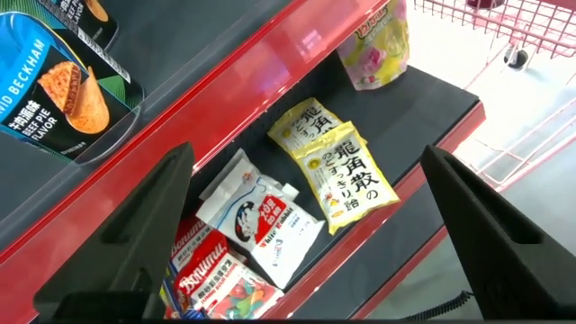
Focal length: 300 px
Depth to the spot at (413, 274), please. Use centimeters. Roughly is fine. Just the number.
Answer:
88
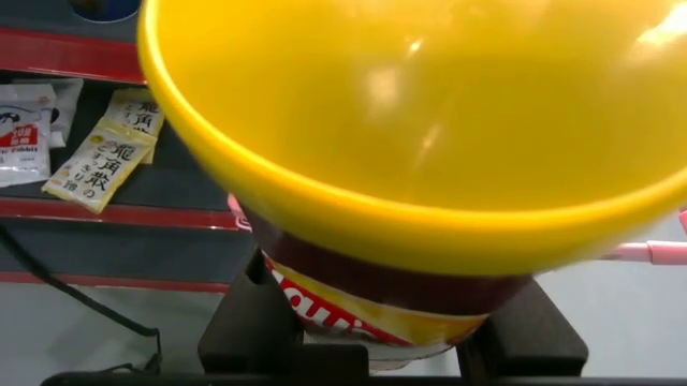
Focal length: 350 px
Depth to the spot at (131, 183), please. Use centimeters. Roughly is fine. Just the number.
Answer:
72
